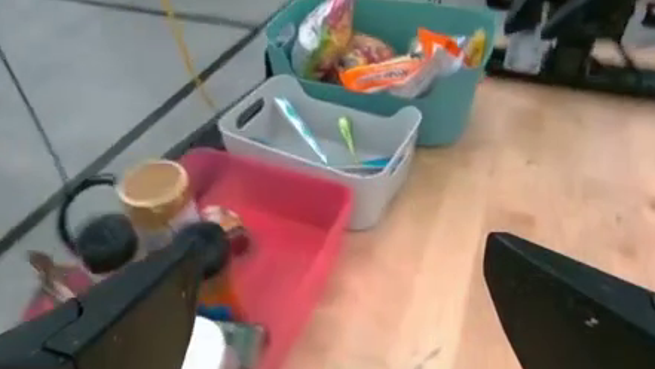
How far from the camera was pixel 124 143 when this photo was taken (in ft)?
6.58

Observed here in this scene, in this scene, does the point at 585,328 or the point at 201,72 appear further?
the point at 201,72

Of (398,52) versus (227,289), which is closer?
(227,289)

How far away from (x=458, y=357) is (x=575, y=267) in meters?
0.34

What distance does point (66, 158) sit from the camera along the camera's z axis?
1.94 metres

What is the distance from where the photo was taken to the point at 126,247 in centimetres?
34.5

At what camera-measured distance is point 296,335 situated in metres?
0.41

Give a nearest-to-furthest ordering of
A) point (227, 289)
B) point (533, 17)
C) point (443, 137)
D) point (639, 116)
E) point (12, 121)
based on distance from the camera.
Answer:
point (227, 289)
point (533, 17)
point (443, 137)
point (639, 116)
point (12, 121)

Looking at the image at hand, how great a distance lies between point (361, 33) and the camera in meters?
0.69

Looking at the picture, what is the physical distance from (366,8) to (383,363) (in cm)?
48.1

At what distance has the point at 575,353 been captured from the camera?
0.08 metres

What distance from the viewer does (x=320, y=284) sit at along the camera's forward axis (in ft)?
1.42

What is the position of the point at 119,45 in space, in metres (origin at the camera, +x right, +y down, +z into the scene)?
(-1.226, -0.818, 2.720)

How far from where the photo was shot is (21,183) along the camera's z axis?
6.001 ft

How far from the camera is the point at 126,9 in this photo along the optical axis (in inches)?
123.01

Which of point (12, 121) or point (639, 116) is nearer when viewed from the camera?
point (639, 116)

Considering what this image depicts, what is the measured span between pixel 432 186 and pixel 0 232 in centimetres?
168.5

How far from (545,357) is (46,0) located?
13.179 feet

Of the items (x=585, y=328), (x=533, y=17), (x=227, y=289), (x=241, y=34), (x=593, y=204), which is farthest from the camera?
(x=241, y=34)

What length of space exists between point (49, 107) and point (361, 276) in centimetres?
229.2

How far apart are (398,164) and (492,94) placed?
0.912ft

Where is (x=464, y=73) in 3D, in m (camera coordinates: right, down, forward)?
(0.145, -0.119, 0.520)

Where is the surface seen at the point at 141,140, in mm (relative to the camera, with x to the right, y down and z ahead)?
(-805, -190, 2025)
